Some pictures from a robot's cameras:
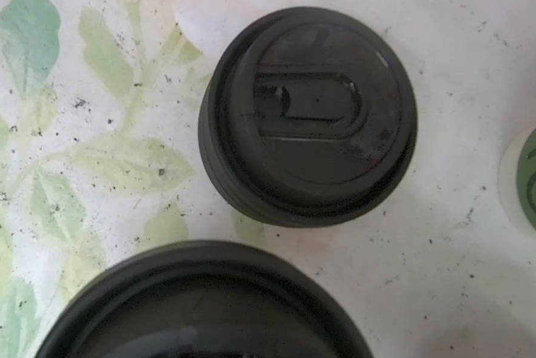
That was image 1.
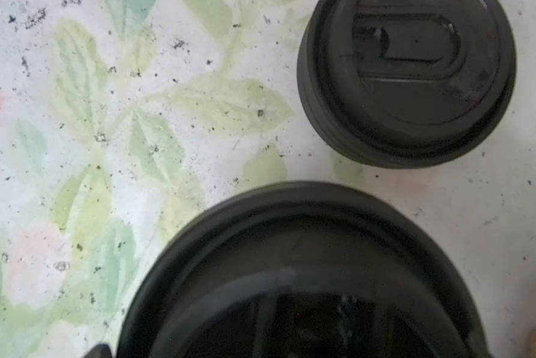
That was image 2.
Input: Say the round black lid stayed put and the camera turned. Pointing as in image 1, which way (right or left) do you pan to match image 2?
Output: left
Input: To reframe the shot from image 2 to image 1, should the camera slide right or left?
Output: right
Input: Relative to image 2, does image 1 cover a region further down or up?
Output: up
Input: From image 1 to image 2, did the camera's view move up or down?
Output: down
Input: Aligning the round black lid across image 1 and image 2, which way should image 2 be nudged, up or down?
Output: down
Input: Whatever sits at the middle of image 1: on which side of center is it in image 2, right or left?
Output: right
